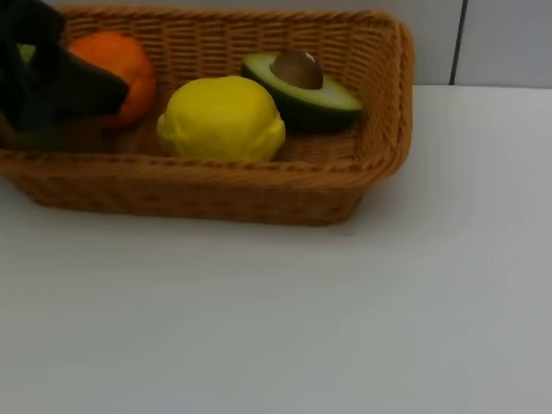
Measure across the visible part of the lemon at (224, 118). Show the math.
Real size ≈ 8.1 cm
Edges: (160, 118), (280, 118)
Size in the image = 280 - 160 = 120 px
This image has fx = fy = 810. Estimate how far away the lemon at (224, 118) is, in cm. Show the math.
Distance from the camera = focal length × real size / size in the image = 810 × 8.1 / 120 = 54.7 cm
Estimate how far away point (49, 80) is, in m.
0.470
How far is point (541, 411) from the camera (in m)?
0.439
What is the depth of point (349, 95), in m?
0.603
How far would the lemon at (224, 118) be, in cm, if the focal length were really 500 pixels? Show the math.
Distance from the camera = focal length × real size / size in the image = 500 × 8.1 / 120 = 33.8 cm
